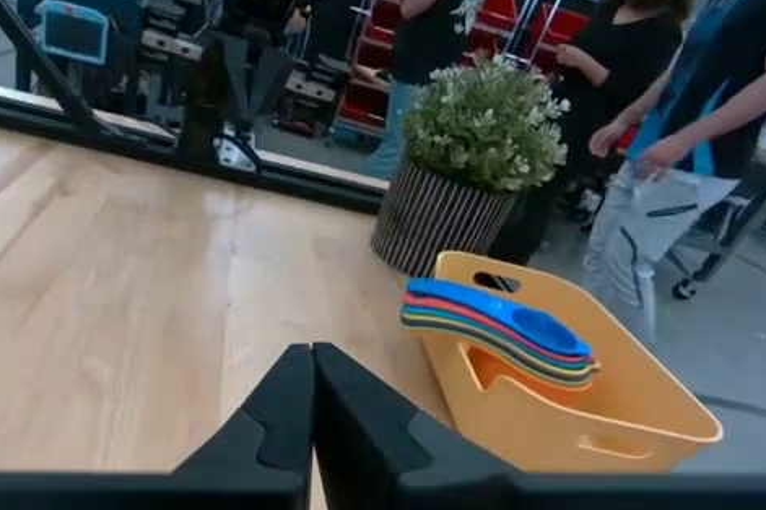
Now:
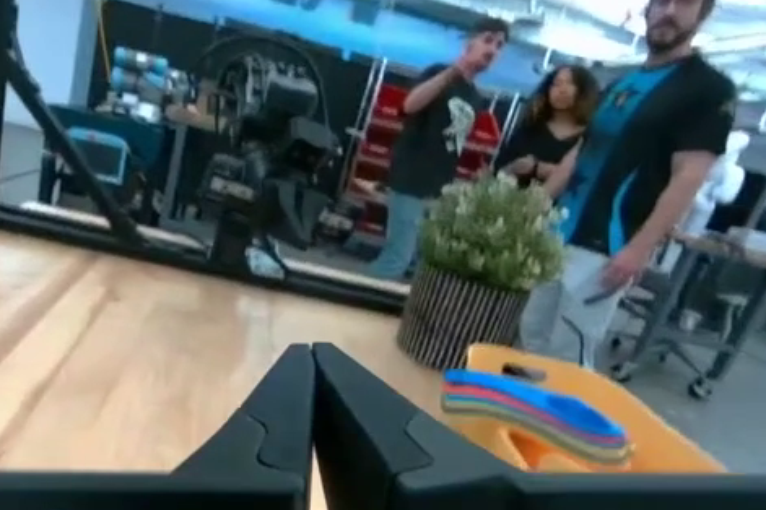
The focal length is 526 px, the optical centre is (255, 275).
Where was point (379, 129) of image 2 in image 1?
[386, 5]
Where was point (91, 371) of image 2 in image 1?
[24, 273]
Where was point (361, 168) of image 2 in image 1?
[365, 51]
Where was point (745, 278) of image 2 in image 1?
[756, 177]
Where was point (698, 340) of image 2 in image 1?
[692, 241]
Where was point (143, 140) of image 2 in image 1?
[127, 15]
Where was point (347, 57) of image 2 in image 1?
out of view
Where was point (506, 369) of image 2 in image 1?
[477, 278]
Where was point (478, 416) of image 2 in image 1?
[439, 331]
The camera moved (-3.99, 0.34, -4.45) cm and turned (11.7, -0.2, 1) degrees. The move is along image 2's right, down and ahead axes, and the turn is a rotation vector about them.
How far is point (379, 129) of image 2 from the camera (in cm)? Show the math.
Same point in image 1: (386, 5)
Lens distortion: small
Corrected for the turn = (386, 5) rotated by (-11.7, 0.2, -1) degrees = (374, 127)
Shift in x = 374 - 379 = -5 px, too small to triangulate
Estimated depth ≈ 425.3 cm
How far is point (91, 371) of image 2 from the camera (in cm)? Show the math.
Same point in image 1: (24, 273)
Lens distortion: small
Corrected for the turn = (24, 273) rotated by (-11.7, 0.2, -1) degrees = (22, 386)
Shift in x = 22 - 91 = -69 px
Pixels from centre = 22 - 255 = -233 px
Depth = (focal length * move right - pixels from centre * move ahead) / shift = (526 * (-3.99) - (-233) * (-4.45)) / (-69) = (-2098.74 - 1036.85) / (-69) = -3135.59 / (-69) = 45.4 cm
